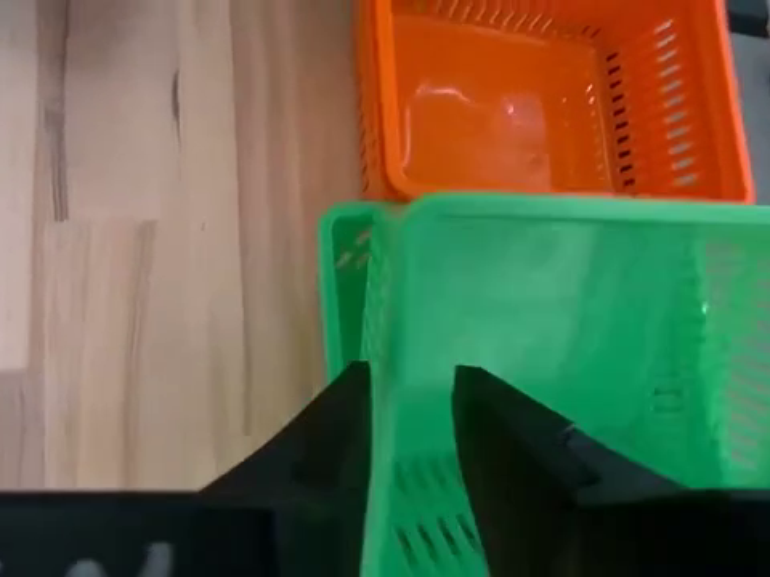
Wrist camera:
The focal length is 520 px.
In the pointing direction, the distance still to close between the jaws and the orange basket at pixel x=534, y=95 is 16.8 centimeters.
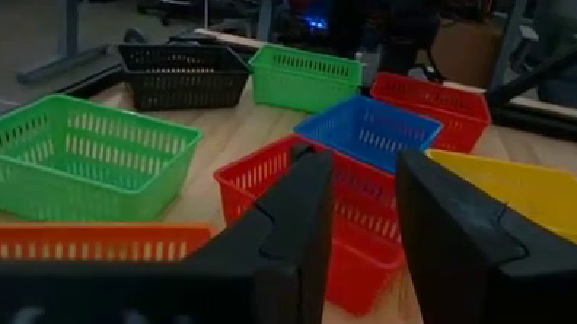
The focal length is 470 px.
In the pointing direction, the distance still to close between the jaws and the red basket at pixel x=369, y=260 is 15.8 centimeters.
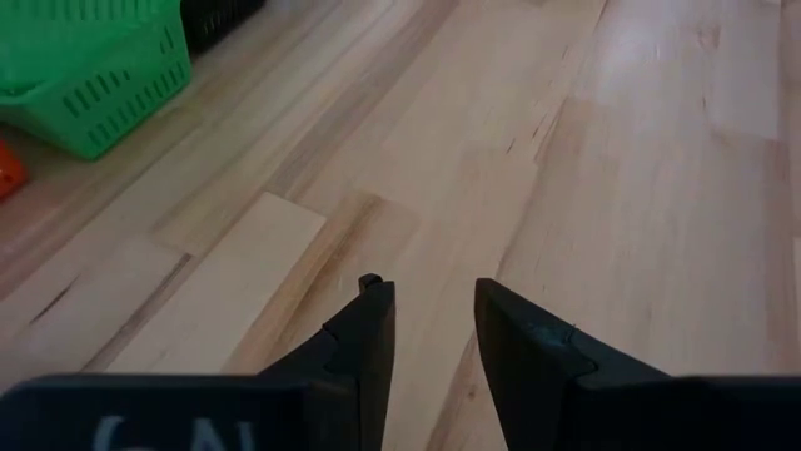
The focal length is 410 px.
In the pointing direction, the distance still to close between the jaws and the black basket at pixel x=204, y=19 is 22.7 centimeters.
